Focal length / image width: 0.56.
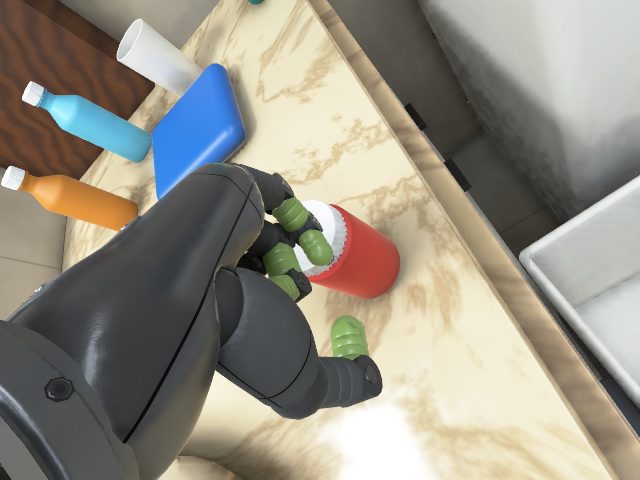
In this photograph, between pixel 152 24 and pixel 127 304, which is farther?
pixel 152 24

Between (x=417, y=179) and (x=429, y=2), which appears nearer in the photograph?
(x=417, y=179)

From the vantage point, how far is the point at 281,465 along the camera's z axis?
30.5 cm

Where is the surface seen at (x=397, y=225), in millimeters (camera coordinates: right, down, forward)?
(64, -12, 305)

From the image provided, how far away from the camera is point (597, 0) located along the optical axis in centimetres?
32.9

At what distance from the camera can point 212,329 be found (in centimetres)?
8.6

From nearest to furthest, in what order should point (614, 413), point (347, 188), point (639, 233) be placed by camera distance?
point (614, 413)
point (347, 188)
point (639, 233)

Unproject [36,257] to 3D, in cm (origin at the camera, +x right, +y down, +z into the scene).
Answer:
(-55.4, 3.4, 71.9)

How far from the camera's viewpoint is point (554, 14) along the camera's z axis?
0.34 metres

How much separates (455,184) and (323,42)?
254 mm

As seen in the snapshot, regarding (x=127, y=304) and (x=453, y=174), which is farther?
(x=453, y=174)

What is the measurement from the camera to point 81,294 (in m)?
0.07

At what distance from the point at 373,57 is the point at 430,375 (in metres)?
0.86

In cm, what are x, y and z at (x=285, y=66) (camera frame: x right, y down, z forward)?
(-4.4, -22.3, 47.4)

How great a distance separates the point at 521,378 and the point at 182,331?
0.22 m

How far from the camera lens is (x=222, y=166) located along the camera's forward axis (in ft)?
0.44

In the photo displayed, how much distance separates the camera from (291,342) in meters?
0.11

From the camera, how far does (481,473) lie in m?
0.22

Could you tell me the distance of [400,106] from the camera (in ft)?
1.22

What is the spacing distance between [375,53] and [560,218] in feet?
2.12

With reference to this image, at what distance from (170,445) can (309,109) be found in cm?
39.3

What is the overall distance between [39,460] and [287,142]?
40.0 cm

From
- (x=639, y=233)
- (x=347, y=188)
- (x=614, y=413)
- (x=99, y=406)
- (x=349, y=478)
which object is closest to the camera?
(x=99, y=406)
